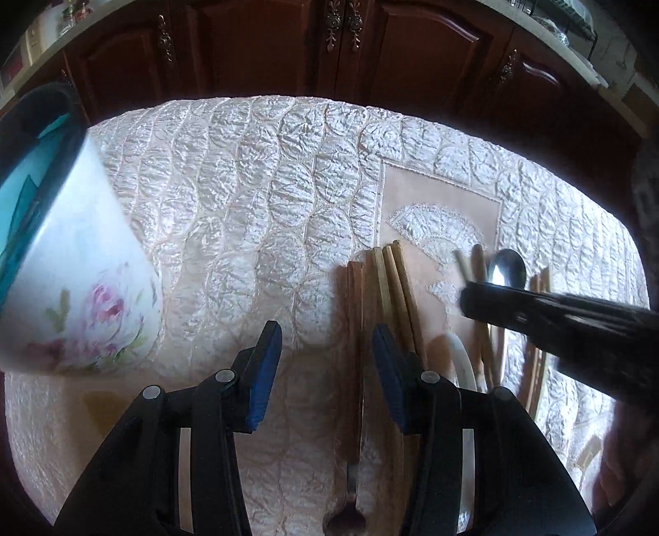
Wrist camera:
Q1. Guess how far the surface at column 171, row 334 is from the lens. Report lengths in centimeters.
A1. 12.9 centimeters

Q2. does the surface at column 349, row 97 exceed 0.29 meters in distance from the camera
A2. yes

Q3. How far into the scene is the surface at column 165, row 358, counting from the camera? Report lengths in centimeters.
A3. 12.2 centimeters

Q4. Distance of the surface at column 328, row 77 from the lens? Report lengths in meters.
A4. 0.476 meters

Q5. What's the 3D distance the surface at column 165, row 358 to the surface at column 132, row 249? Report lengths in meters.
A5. 0.066 meters

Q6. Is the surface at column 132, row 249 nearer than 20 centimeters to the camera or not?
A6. yes

